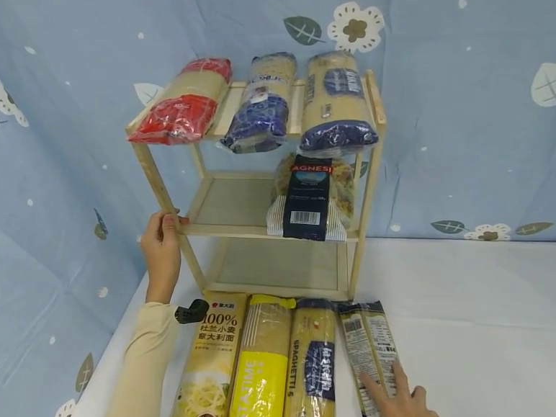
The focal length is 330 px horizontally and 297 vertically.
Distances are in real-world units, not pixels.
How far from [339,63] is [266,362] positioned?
0.524 metres

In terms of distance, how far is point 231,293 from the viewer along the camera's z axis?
66.9 centimetres

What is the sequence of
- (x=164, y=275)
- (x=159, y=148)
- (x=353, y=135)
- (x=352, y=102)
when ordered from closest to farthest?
1. (x=353, y=135)
2. (x=352, y=102)
3. (x=164, y=275)
4. (x=159, y=148)

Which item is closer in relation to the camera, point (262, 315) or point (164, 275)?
point (164, 275)

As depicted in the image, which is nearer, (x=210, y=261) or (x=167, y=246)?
(x=167, y=246)

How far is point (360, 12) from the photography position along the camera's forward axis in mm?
466

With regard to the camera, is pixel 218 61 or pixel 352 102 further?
pixel 218 61

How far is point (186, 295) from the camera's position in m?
0.685

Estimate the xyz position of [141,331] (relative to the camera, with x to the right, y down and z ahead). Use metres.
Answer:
(-0.174, 0.175, 0.424)

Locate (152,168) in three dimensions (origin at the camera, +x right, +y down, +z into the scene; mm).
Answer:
(-172, -61, 455)

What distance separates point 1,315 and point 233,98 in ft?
1.435

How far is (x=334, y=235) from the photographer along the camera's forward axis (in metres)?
0.476

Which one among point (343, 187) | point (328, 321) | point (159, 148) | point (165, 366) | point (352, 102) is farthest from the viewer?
point (159, 148)

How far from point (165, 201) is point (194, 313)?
18.7cm

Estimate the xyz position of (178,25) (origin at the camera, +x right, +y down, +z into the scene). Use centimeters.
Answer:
(-15.4, -31.4, 51.0)

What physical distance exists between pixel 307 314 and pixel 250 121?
42.2cm

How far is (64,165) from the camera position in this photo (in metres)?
0.543

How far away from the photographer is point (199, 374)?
0.545 m

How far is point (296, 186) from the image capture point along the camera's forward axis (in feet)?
1.656

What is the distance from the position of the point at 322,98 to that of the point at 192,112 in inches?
5.76

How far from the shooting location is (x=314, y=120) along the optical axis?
1.149 ft

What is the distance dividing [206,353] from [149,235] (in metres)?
0.251

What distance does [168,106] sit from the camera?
14.22 inches
